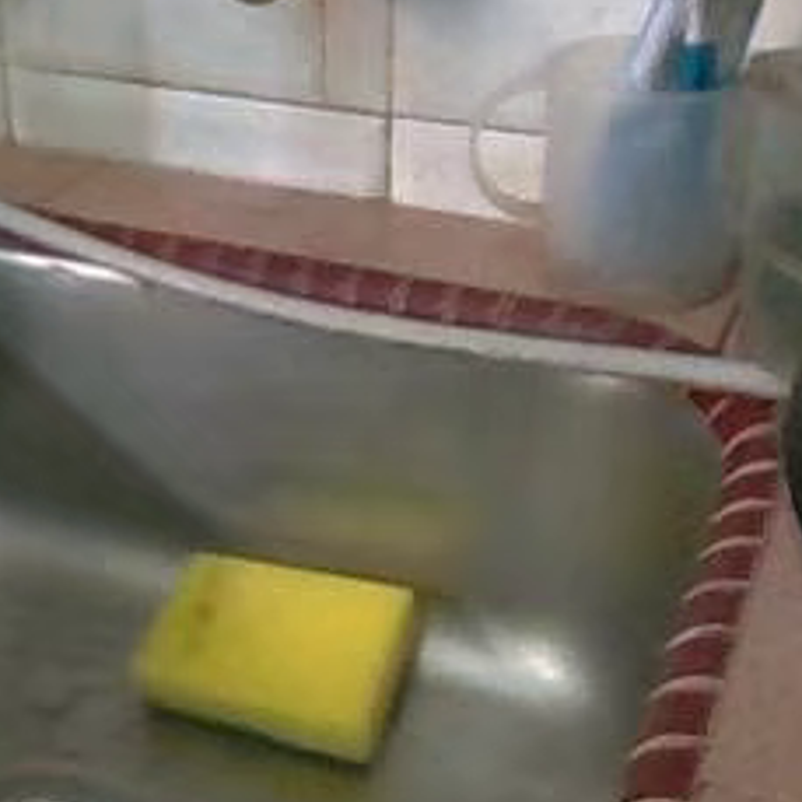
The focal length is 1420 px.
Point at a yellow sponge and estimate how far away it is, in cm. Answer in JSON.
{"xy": [292, 656], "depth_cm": 53.8}
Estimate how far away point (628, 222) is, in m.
0.481
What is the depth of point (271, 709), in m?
0.527
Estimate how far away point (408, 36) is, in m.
0.564
